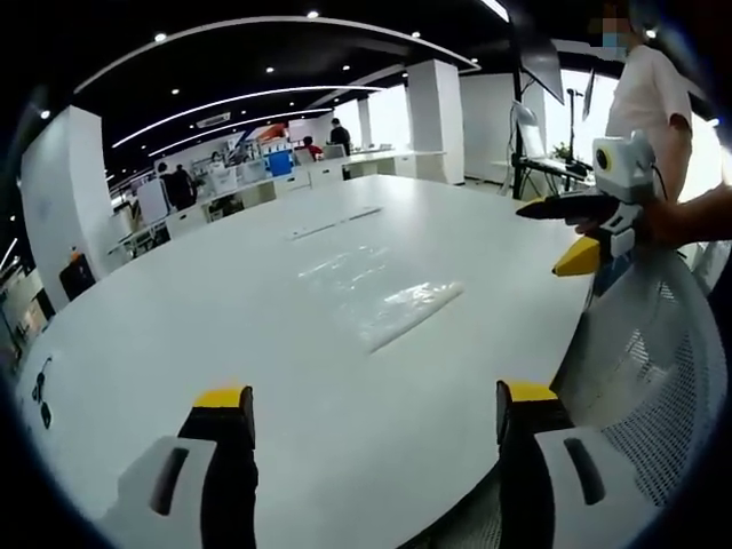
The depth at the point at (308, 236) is 61.2 cm.
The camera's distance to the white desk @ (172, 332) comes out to 31.1 cm.
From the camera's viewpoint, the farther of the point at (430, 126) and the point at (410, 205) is the point at (430, 126).
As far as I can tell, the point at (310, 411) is 20.3 cm from the camera.
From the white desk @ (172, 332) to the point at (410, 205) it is 73.7 cm.
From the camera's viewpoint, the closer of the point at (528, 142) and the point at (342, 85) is the point at (528, 142).
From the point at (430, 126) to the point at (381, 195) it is 348.7 cm.
